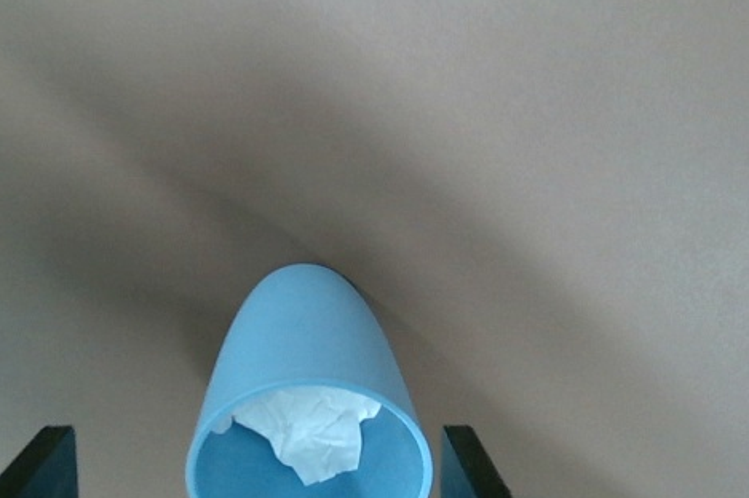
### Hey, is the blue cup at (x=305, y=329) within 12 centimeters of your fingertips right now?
Yes.

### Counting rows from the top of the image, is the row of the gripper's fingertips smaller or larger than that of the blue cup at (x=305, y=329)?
Larger.

